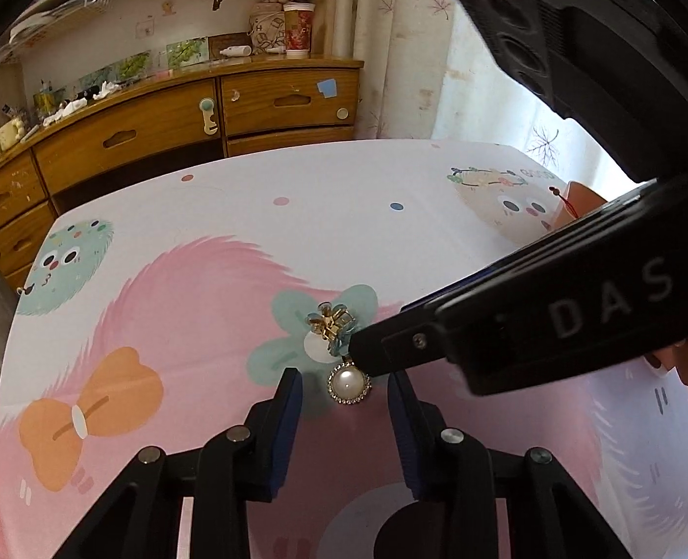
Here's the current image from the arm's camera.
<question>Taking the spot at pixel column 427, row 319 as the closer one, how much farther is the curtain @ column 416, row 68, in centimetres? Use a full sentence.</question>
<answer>In this image, the curtain @ column 416, row 68 is behind the spot at pixel column 427, row 319 by roughly 39.6 cm.</answer>
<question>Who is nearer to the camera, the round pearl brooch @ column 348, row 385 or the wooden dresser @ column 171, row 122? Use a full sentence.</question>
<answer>Weighing the round pearl brooch @ column 348, row 385 against the wooden dresser @ column 171, row 122 for camera distance, the nearer is the round pearl brooch.</answer>
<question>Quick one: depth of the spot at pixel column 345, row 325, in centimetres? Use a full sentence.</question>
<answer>From where the picture was taken, the spot at pixel column 345, row 325 is about 14.0 cm away.</answer>
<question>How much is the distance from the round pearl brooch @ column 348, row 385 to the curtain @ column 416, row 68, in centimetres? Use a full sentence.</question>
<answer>As the crow flies, the round pearl brooch @ column 348, row 385 to the curtain @ column 416, row 68 is 59.8 cm.</answer>
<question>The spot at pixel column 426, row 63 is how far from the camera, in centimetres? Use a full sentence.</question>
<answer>In camera coordinates, the spot at pixel column 426, row 63 has a depth of 44.9 cm.</answer>
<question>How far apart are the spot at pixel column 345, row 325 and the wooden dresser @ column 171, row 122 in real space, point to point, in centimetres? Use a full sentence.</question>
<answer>The wooden dresser @ column 171, row 122 lies at a distance from the spot at pixel column 345, row 325 of about 66.9 cm.</answer>
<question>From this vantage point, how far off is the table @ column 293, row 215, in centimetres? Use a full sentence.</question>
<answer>From the viewpoint of this photo, the table @ column 293, row 215 is 21.6 cm away.</answer>
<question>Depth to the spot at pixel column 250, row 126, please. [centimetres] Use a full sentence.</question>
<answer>The camera is separated from the spot at pixel column 250, row 126 by 62.8 cm.</answer>
